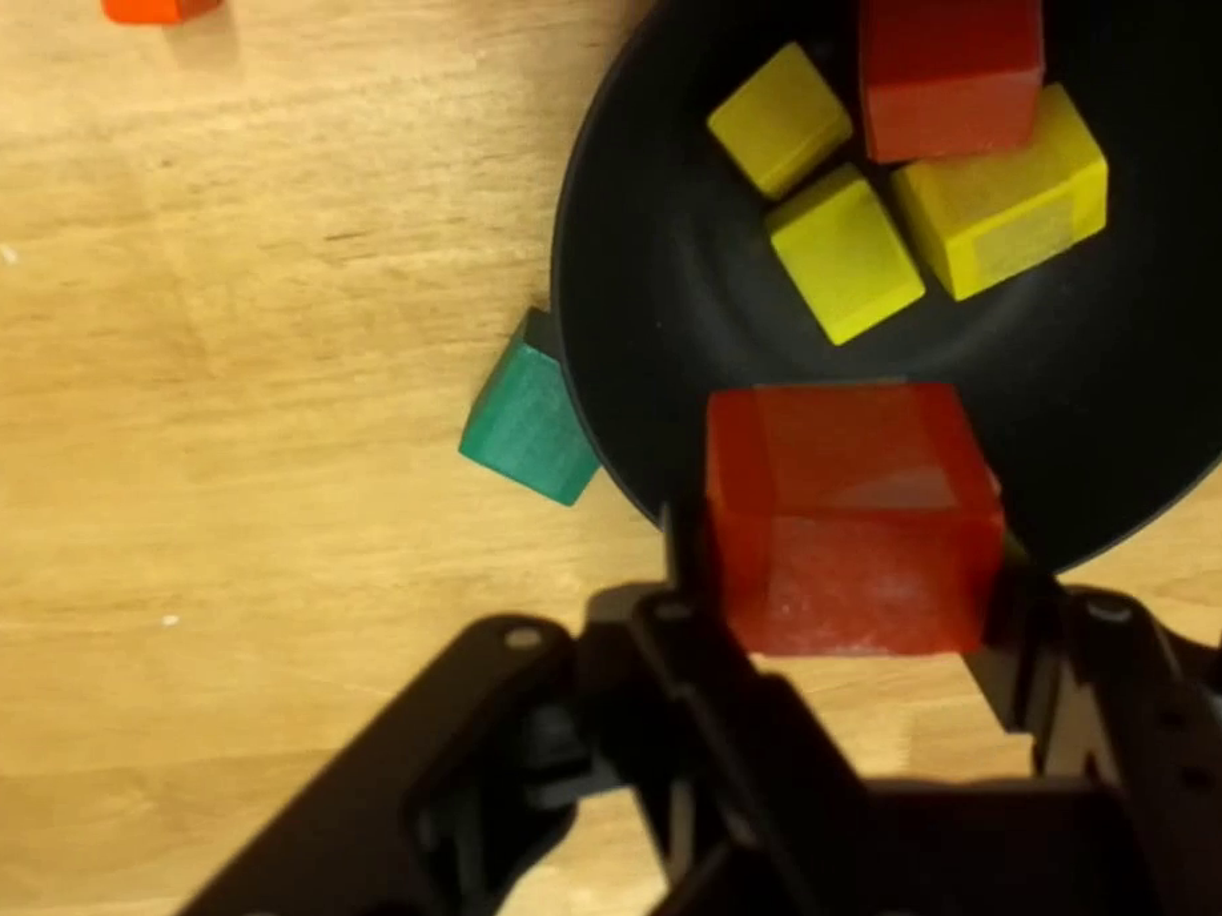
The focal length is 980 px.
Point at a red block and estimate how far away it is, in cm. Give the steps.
Location: (863, 519)
Opposite edges: (710, 519), (1004, 519)
Size in pixels = 1004 − 710 = 294 px
Actual size ≈ 4.2 cm
Depth = focal length × actual size / size in pixels = 980 × 4.2 / 294 = 14.0 cm
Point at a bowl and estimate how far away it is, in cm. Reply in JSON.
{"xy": [1210, 318], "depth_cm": 24.0}
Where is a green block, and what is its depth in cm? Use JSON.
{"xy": [533, 413], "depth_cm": 26.8}
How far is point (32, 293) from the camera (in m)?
0.28
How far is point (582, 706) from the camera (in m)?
0.12
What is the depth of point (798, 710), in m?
0.10
